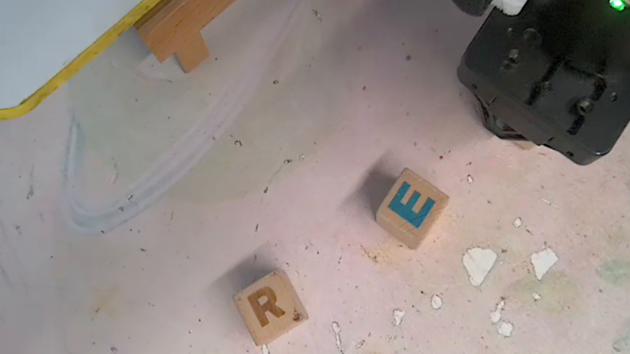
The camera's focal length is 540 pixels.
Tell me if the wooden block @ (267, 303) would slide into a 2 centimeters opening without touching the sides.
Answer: nope
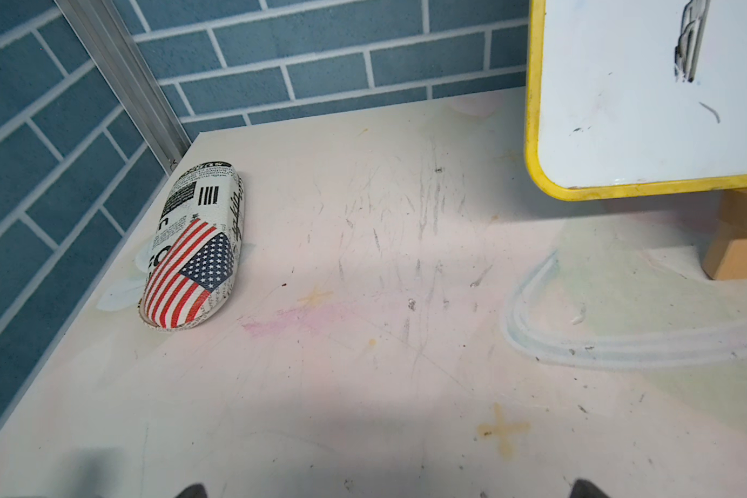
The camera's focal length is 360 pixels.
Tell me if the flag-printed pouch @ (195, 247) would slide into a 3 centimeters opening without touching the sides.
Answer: nope
